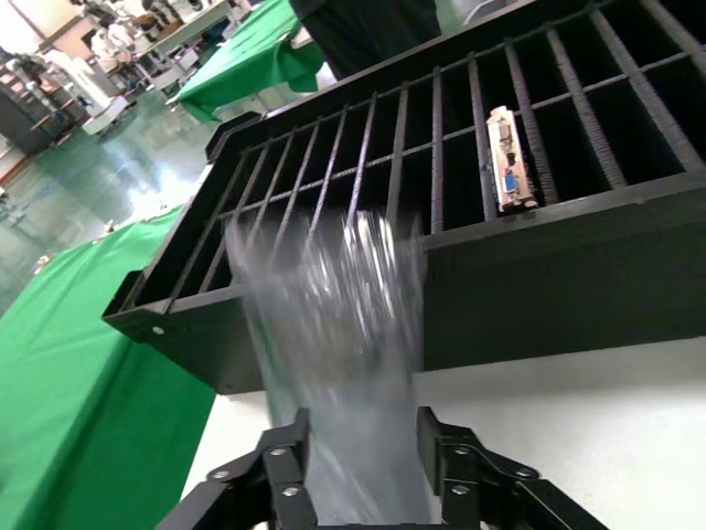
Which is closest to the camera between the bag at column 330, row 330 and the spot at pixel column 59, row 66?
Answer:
The bag at column 330, row 330
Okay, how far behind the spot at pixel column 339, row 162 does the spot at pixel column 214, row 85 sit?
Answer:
Approx. 1.146 meters
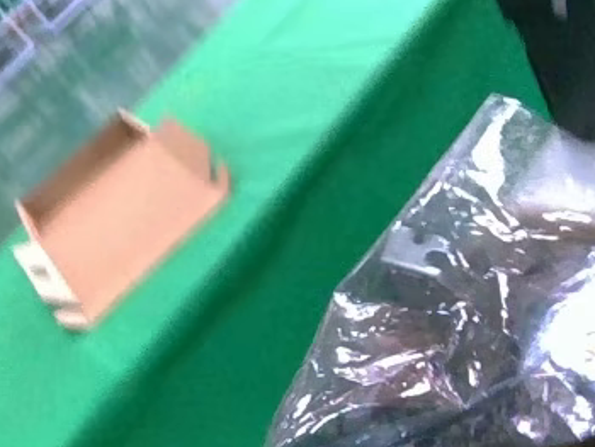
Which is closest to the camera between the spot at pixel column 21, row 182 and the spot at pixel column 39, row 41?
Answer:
The spot at pixel column 21, row 182
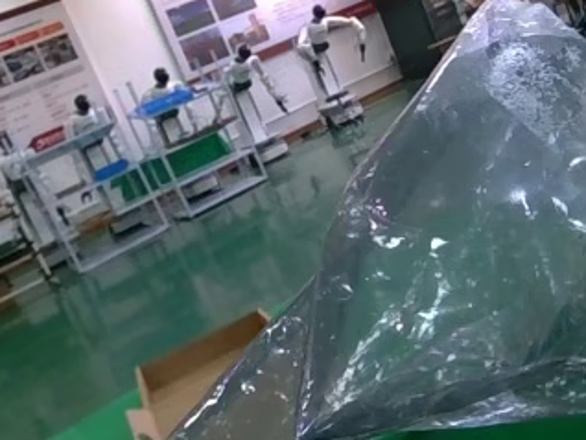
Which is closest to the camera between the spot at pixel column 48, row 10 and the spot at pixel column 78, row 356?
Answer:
The spot at pixel column 78, row 356
